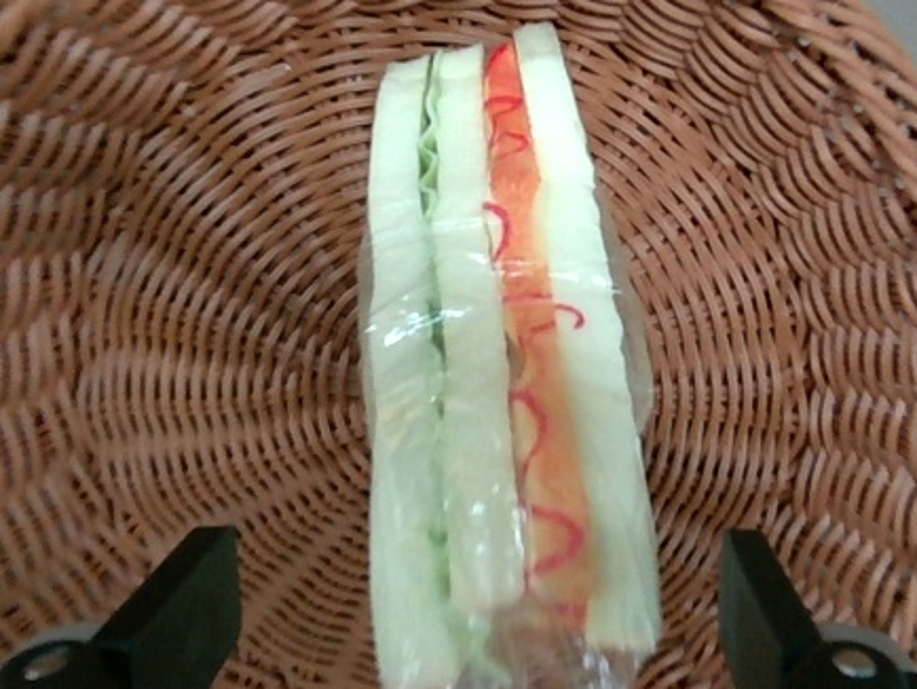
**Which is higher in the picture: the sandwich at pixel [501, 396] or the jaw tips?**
The sandwich at pixel [501, 396] is higher in the picture.

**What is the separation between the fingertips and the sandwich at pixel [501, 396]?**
1.5 inches from the fingertips.

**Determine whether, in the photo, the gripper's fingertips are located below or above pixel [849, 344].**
In the photo, the gripper's fingertips are below pixel [849, 344].

